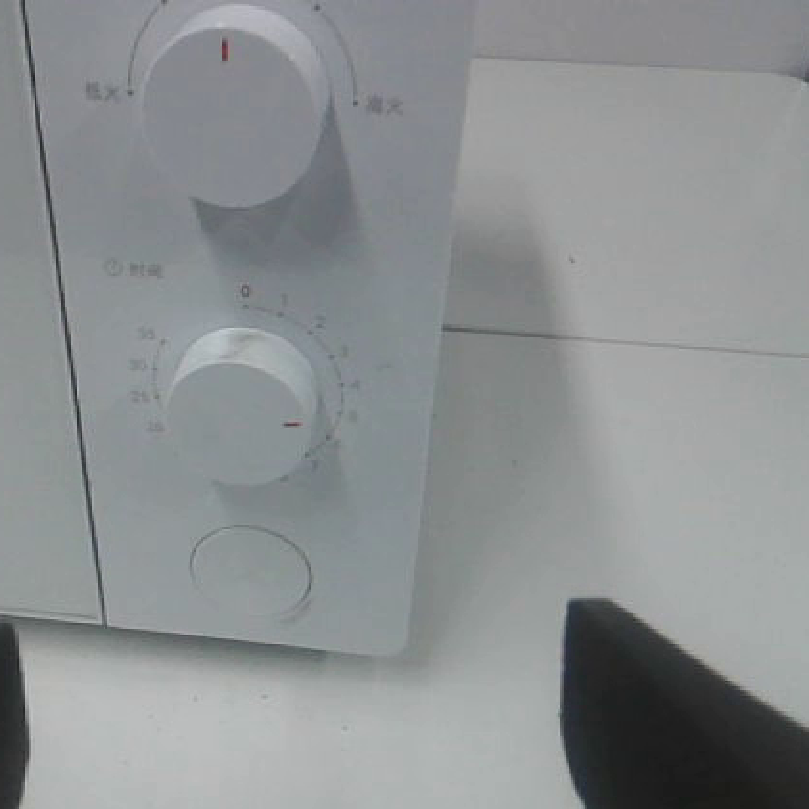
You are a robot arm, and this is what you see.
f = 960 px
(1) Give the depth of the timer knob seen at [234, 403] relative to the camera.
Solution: 22.4 cm
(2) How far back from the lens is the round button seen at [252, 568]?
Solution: 27.3 cm
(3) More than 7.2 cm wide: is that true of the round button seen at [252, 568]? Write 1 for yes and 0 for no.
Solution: 0
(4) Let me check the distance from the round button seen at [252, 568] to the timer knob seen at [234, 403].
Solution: 6.8 cm
